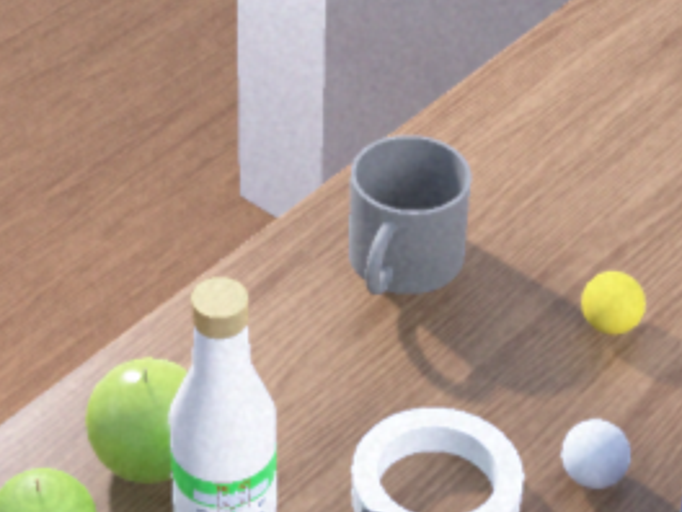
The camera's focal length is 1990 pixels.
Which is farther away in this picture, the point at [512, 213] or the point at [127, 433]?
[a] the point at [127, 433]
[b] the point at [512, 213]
b
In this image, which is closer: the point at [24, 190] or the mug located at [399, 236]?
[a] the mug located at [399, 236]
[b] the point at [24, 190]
a
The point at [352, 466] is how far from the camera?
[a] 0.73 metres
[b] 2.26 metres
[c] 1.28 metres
c
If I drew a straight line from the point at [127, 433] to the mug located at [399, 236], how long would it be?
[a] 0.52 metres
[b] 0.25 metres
b
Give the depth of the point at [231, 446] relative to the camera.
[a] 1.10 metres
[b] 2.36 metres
a
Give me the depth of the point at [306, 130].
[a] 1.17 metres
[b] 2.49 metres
b
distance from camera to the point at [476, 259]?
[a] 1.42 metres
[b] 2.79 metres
a
